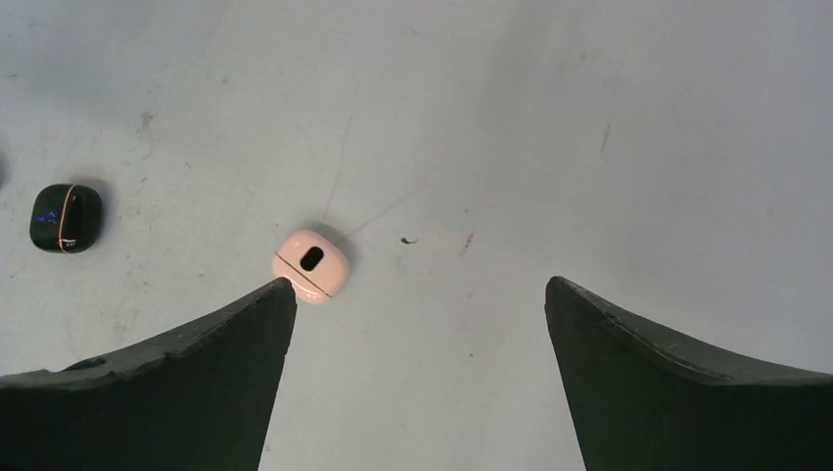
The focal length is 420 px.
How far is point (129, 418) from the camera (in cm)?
6.6
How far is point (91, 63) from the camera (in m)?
0.35
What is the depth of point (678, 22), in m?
0.35
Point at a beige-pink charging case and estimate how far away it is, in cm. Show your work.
Position in the image: (310, 262)
Edges: (284, 244), (338, 290)
Size in pixels = √((338 − 284)² + (290 − 244)²) = 71 px
Physical size ≈ 5.2 cm
Depth = focal length × physical size ÷ size in pixels = 420 × 5.2 ÷ 71 = 30.8 cm
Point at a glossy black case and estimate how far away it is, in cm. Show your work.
Position in the image: (65, 226)
Edges: (63, 251), (69, 185)
Size in pixels = √((69 − 63)² + (251 − 185)²) = 66 px
Physical size ≈ 5.0 cm
Depth = focal length × physical size ÷ size in pixels = 420 × 5.0 ÷ 66 = 31.8 cm
